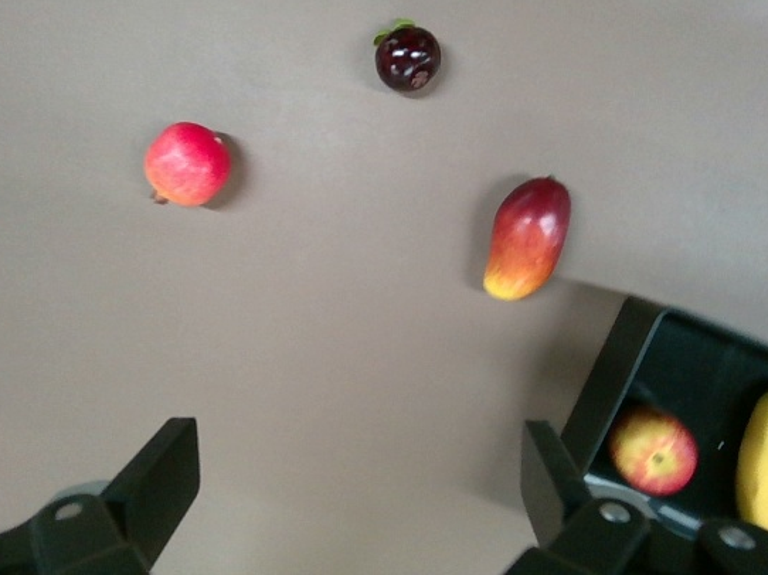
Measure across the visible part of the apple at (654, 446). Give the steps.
True size ≈ 7.5 cm
Endpoints: (634, 487), (670, 415)
Apparent size = √((670 - 634)² + (487 - 415)²) = 80 px
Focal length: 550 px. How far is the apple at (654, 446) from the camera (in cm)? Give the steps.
Depth = focal length · true size / apparent size = 550 · 7.5 / 80 = 51.6 cm
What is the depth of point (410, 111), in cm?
54.6
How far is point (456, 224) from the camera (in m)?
0.554
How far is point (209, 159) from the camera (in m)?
0.509
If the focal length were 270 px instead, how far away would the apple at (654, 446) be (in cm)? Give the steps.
Depth = focal length · true size / apparent size = 270 · 7.5 / 80 = 25.3 cm
